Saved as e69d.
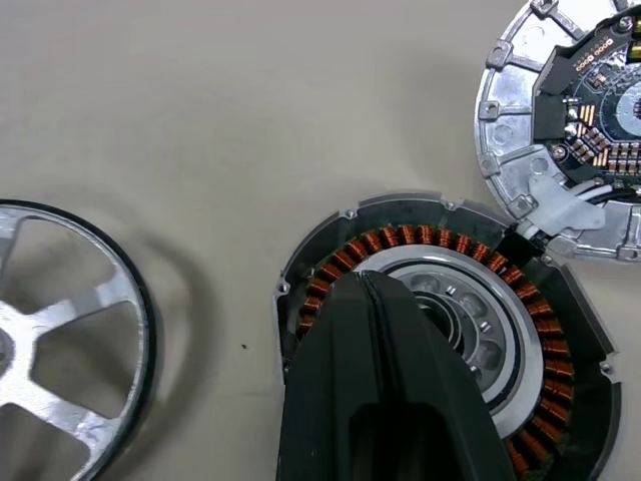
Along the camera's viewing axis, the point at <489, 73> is 11 cm out.
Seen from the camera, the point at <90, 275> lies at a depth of 12 cm.
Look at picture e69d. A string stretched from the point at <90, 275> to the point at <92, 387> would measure 3 cm.
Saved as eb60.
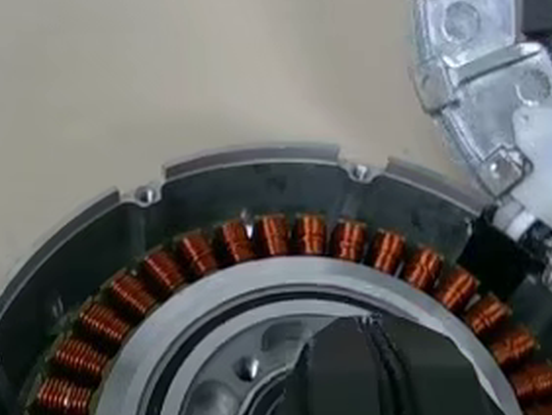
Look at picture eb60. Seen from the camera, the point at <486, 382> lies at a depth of 10 cm.
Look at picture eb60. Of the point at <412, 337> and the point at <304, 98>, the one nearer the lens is the point at <412, 337>.
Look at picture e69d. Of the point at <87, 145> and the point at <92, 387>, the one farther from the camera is the point at <87, 145>.
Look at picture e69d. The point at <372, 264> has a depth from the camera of 11 cm.
